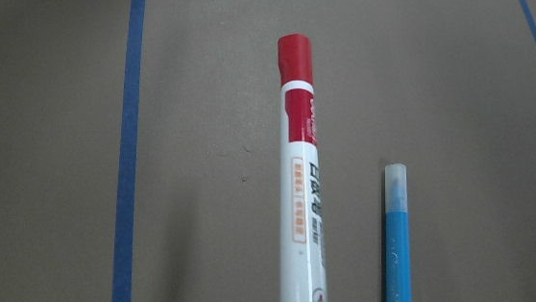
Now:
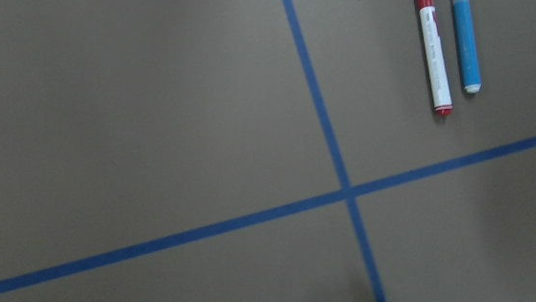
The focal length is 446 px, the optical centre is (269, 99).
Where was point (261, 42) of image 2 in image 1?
[50, 234]
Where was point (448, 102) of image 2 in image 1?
out of view
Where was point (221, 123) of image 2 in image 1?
out of view
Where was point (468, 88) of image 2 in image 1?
out of view
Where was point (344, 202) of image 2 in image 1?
out of view
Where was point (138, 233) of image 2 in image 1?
out of view
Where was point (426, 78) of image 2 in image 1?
out of view
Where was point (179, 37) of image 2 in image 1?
out of view
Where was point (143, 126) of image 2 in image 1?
out of view
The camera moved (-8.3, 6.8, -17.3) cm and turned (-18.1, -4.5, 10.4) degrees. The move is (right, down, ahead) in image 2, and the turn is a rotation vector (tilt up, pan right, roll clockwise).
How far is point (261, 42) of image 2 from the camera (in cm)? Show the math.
Match in image 1: (50, 234)
Lens distortion: small
Corrected for the turn = (50, 234) rotated by (18.1, 4.5, -10.4) degrees = (115, 119)
Parallax in x = 115 - 261 = -146 px
Pixels from centre = 115 - 269 = -154 px
Depth = (focal length * move right - pixels from centre * move ahead) / parallax = (446 * (-8.3) - (-154) * (-17.3)) / (-146) = (-3701.8 - 2664.2) / (-146) = -6366 / (-146) = 43.6 cm
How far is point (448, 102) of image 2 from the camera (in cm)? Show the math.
Match in image 1: out of view, so can't triangulate
Depth ~ 44.0 cm
